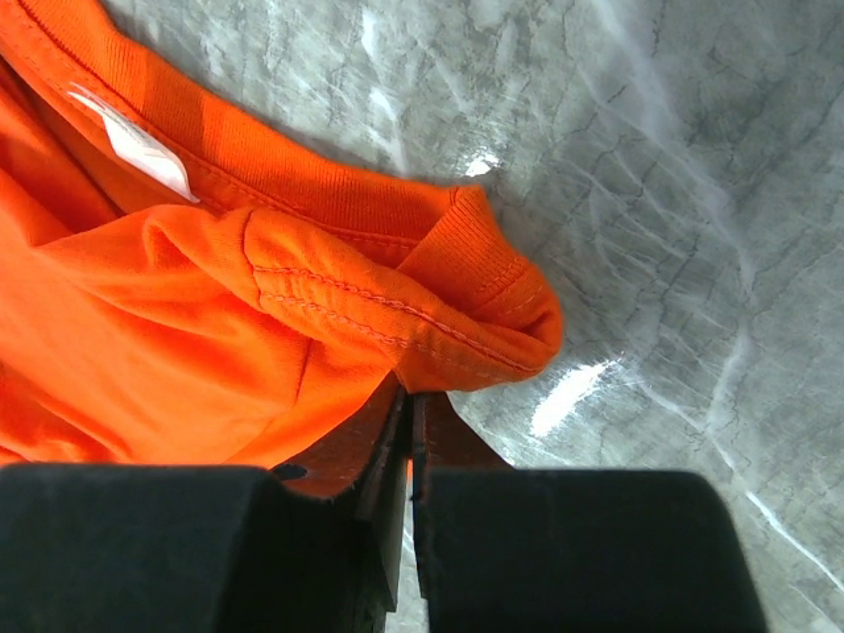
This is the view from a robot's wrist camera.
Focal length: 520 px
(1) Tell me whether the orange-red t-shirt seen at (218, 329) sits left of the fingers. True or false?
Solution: true
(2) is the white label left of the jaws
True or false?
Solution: true
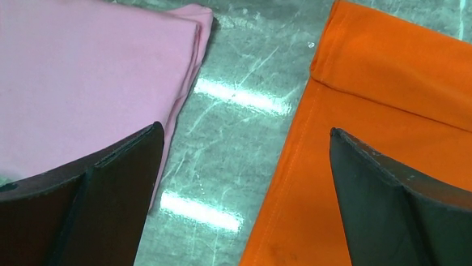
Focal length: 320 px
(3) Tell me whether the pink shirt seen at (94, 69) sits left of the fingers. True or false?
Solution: true
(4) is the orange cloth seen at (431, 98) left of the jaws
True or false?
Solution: false
